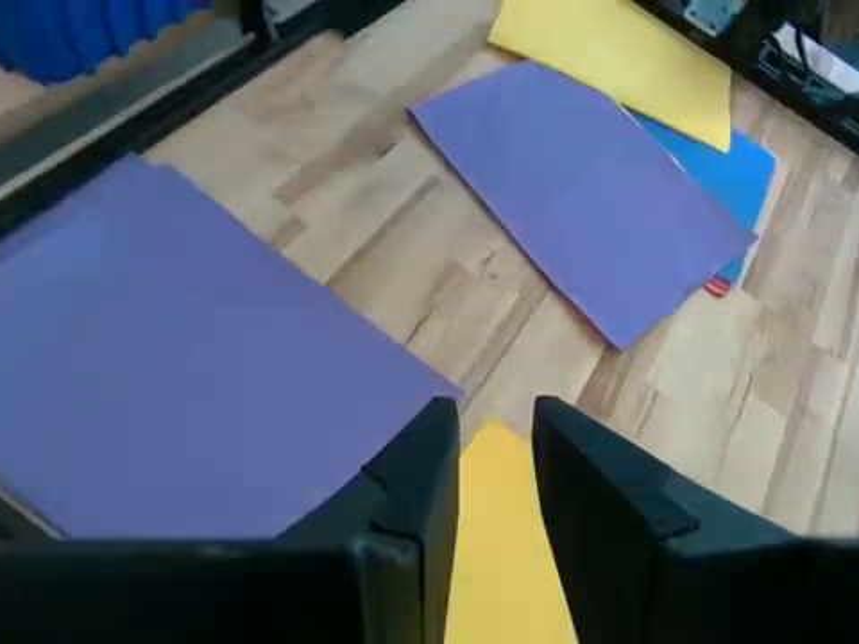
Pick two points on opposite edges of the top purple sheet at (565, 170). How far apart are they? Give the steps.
Physical size ≈ 31.2 cm
Opposite edges: (476, 81), (688, 294)
Size in pixels = sqrt((688 - 476)^2 + (294 - 81)^2) = 301 px
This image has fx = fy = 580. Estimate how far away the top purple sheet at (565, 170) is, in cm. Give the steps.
Distance from the camera = focal length * physical size / size in pixels = 580 * 31.2 / 301 = 60.1 cm
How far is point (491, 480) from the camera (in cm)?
42.9
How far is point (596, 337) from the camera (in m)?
0.515
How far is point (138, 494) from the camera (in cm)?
36.6
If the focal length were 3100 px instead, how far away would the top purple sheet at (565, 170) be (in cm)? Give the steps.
Distance from the camera = focal length * physical size / size in pixels = 3100 * 31.2 / 301 = 321.3 cm
